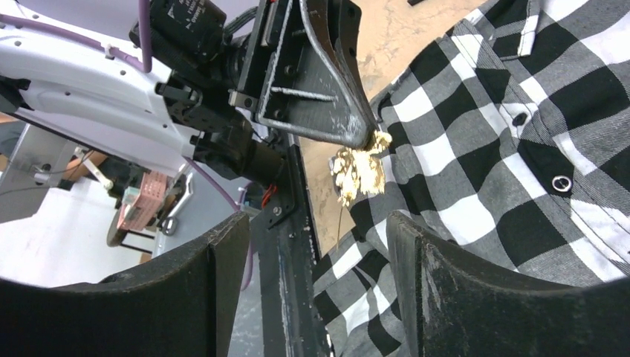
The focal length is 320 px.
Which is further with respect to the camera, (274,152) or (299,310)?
(274,152)

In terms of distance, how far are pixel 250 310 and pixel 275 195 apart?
0.175m

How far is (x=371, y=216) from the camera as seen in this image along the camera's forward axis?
325mm

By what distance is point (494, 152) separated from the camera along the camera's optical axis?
28.4 centimetres

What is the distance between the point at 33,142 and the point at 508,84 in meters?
1.311

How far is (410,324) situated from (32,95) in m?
0.468

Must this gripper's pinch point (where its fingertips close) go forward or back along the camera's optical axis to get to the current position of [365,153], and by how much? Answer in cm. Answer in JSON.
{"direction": "forward", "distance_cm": 2.6}

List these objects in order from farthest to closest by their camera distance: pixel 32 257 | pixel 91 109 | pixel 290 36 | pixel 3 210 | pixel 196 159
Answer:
1. pixel 32 257
2. pixel 3 210
3. pixel 196 159
4. pixel 91 109
5. pixel 290 36

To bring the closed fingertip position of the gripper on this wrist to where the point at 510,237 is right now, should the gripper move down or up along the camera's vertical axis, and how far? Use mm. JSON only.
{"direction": "down", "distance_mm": 26}

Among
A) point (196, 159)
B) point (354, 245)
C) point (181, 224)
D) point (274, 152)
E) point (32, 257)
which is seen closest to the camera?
point (354, 245)

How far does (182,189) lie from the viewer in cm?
82.6

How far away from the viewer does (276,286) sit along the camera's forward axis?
1.449 ft

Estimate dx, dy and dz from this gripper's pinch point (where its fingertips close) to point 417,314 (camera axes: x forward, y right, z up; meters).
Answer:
(-0.045, 0.033, -0.027)

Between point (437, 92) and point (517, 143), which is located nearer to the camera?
point (517, 143)

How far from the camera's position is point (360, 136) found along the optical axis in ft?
0.565

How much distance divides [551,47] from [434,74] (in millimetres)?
118

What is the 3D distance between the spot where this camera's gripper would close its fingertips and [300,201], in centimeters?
32.7

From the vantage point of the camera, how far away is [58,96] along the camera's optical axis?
37.3 centimetres

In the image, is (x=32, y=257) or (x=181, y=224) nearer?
(x=181, y=224)

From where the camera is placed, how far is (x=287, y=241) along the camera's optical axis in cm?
46.6

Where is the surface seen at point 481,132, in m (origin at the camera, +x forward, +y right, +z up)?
(0.303, 0.152, 0.049)

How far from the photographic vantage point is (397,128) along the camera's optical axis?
36.9 centimetres

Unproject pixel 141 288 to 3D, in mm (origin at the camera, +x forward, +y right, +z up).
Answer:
(62, -35, -20)

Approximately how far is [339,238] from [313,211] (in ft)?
0.243

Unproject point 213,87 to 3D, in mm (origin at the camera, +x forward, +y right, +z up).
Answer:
(315, -105, 94)

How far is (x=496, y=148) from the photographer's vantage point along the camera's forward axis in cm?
28.3

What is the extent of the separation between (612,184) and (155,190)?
4.041ft
